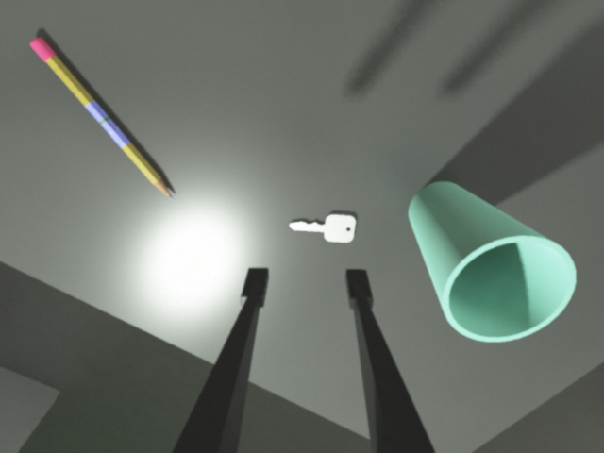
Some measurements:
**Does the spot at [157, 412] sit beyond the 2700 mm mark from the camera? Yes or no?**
No

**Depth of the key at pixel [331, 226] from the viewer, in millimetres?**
I'd say 286 mm.

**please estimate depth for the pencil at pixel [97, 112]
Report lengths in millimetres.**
Maybe 246 mm.

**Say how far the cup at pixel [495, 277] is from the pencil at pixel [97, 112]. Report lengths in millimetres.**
Around 286 mm, point to point.

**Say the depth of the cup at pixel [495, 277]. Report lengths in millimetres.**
Maybe 230 mm.

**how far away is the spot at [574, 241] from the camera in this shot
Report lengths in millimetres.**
293 mm or so.

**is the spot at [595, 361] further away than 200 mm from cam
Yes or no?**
Yes

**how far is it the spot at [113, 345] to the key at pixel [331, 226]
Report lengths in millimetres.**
roughly 1565 mm

